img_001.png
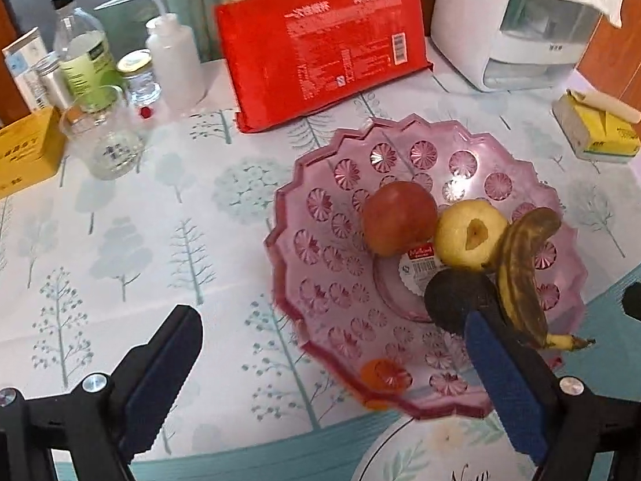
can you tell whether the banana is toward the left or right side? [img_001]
right
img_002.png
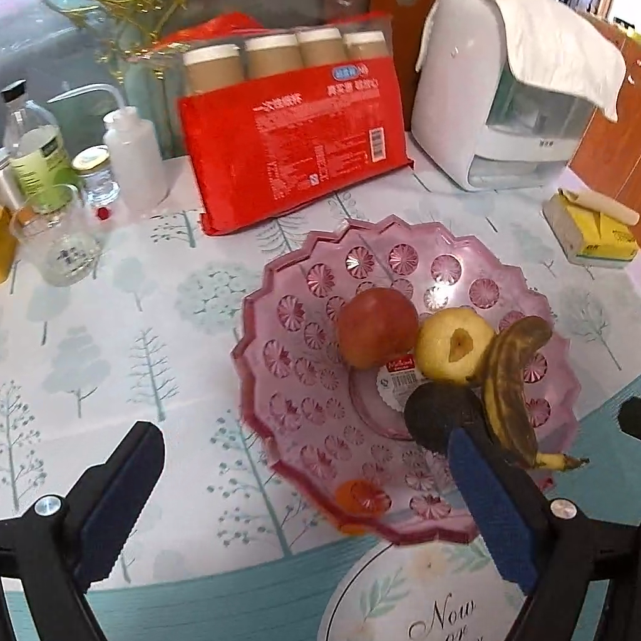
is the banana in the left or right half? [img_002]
right
